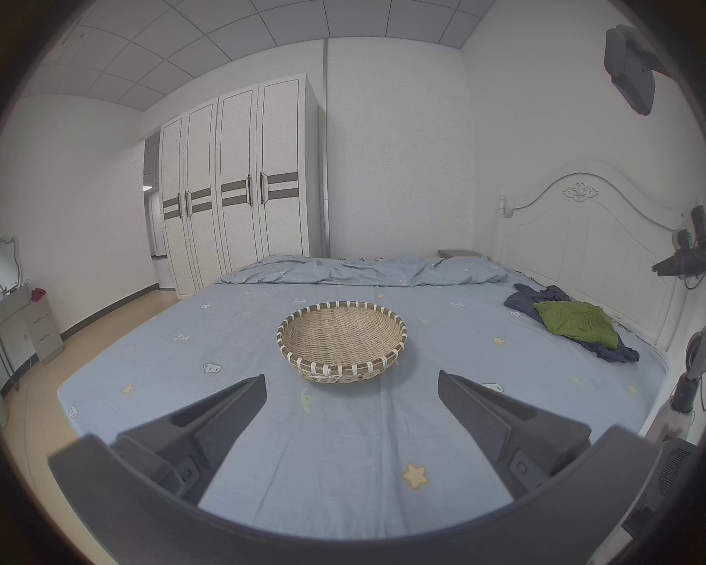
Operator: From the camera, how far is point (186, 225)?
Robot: The distance between the lens and point (186, 225) is 135.6 centimeters.
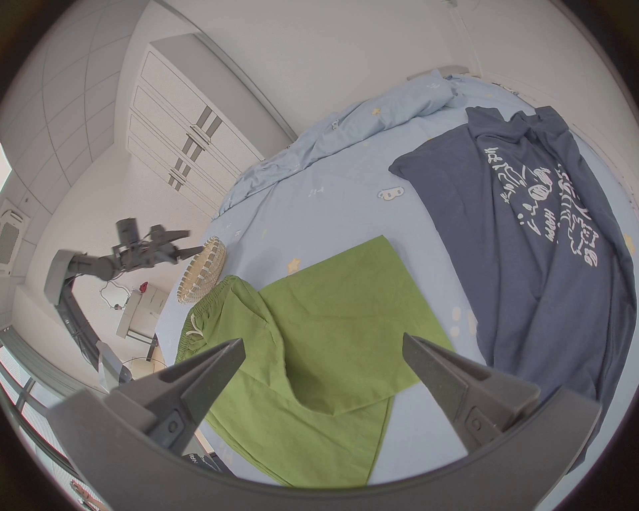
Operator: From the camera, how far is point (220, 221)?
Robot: The distance between the lens and point (220, 221) is 103.2 centimeters.
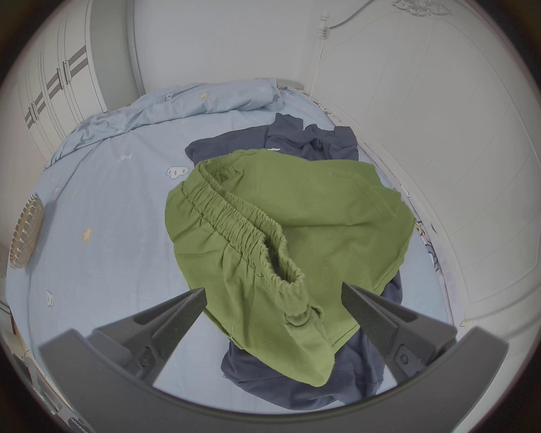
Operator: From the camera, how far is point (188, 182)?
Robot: The distance between the lens and point (188, 182) is 16.8 centimeters.
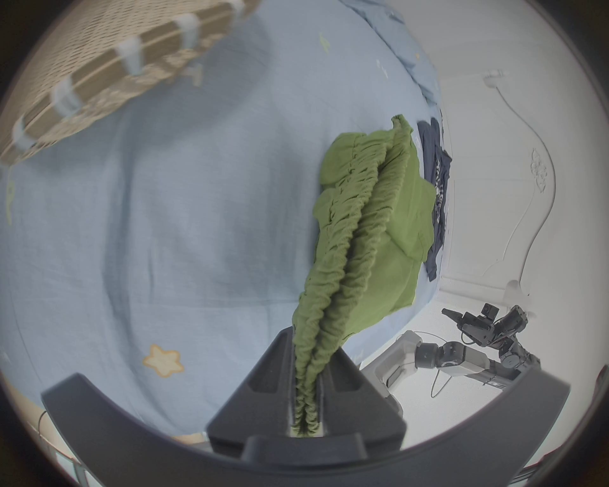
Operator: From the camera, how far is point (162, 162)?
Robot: The distance between the lens and point (162, 162) is 8.7 centimeters.
